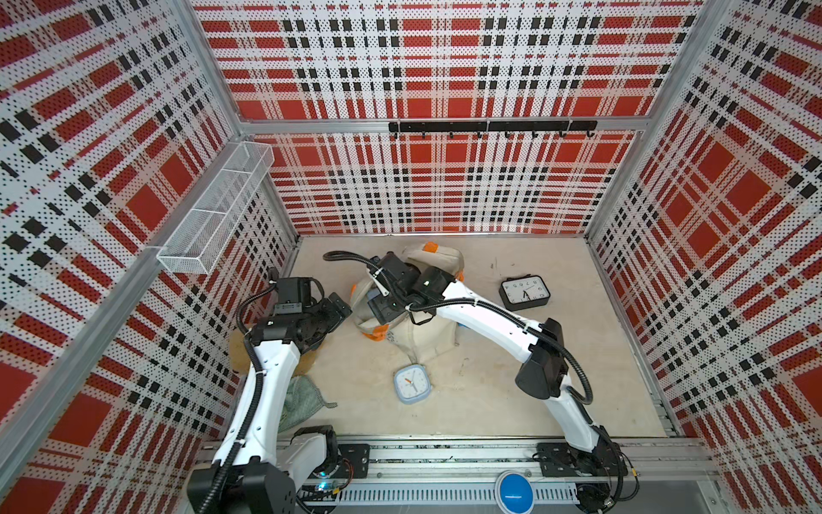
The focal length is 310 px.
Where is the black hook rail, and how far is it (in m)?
(506, 126), 0.886 m
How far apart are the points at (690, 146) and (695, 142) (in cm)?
1.9
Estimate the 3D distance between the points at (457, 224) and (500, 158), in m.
0.33
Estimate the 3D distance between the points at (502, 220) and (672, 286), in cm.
59.0
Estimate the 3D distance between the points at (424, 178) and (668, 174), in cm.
71.9
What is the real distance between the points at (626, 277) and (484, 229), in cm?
52.4
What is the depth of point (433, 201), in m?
1.17
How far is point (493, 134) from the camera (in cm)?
96.0
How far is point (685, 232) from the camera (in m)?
0.81
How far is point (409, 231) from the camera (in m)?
1.29
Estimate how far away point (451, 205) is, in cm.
119.5
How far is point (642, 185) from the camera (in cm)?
97.4
